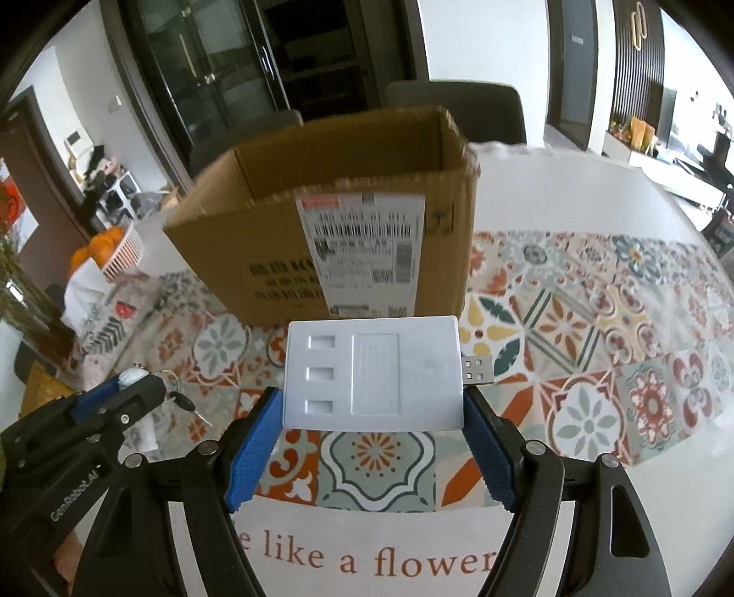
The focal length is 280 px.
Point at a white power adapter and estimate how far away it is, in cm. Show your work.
Pixel: (393, 374)
Edge pixels: (384, 318), (388, 431)
Size in pixels = sqrt((388 - 384)^2 + (431 - 318)^2) = 113 px
True size: about 4.7 cm
Depth = focal length * true size / size in pixels = 280 * 4.7 / 113 = 11.6 cm
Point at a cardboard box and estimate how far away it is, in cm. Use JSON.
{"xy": [238, 228], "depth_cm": 17.3}
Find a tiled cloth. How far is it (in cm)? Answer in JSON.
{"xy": [608, 339], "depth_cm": 21.2}
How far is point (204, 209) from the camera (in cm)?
22.7
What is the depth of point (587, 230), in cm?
29.8
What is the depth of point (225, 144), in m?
0.558
